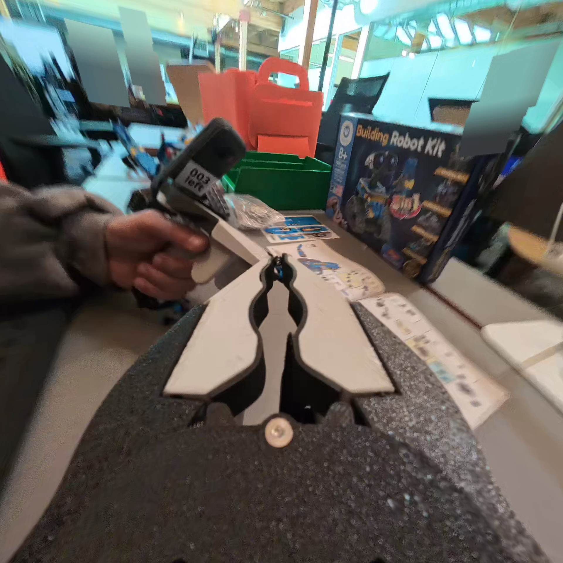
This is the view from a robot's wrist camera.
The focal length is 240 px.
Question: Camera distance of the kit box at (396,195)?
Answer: 41.8 centimetres

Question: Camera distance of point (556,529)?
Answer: 17.3 centimetres

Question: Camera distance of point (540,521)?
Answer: 17.6 centimetres

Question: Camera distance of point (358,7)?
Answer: 451.8 centimetres

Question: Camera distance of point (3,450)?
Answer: 15.4 centimetres

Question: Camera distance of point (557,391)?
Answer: 27.0 centimetres

